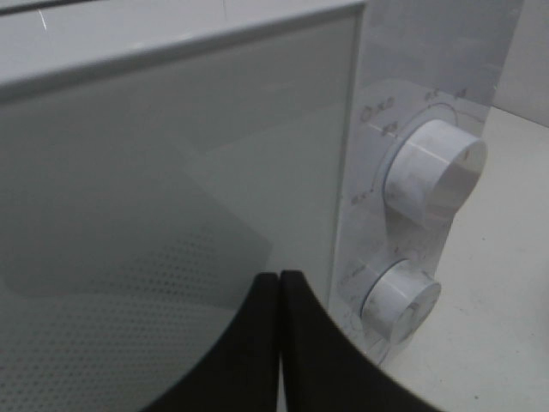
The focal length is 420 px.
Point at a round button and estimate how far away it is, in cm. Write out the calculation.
Pixel: (437, 166)
Edges: (407, 216), (461, 129)
Span in pixels = sqrt((461 - 407)^2 + (216 - 129)^2) = 102 px
Actual span: about 3.8 cm
Distance = focal length * actual span / span in pixels = 420 * 3.8 / 102 = 15.6 cm
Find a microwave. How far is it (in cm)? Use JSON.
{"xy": [195, 146], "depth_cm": 9.1}
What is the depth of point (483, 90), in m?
0.183
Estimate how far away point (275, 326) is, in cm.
9.5
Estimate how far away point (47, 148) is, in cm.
7.2
